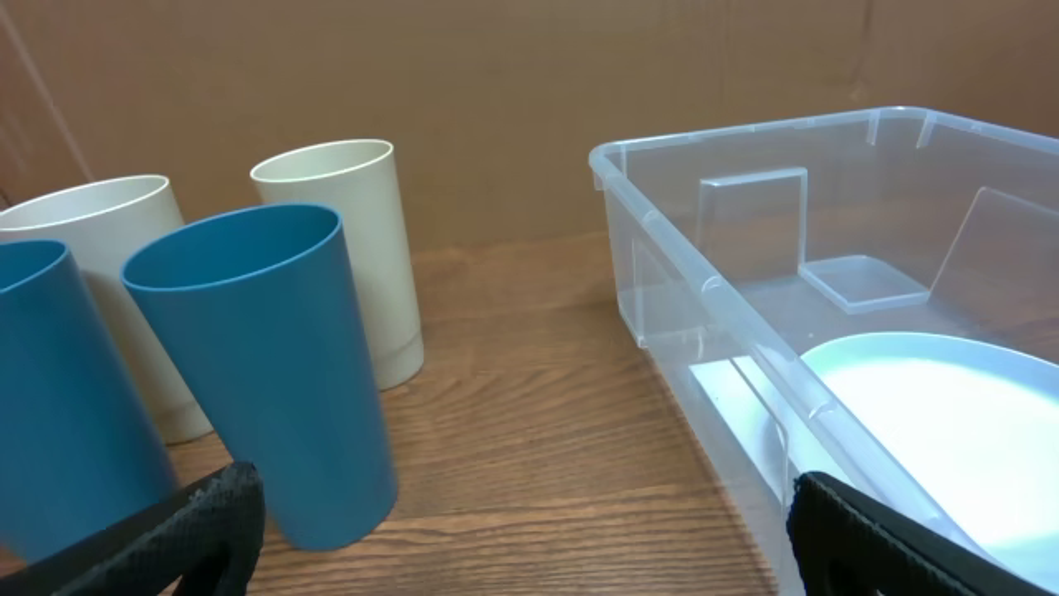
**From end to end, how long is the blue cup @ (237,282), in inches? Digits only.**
7.0

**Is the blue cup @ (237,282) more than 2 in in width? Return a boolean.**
True

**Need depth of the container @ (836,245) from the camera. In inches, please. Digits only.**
18.6

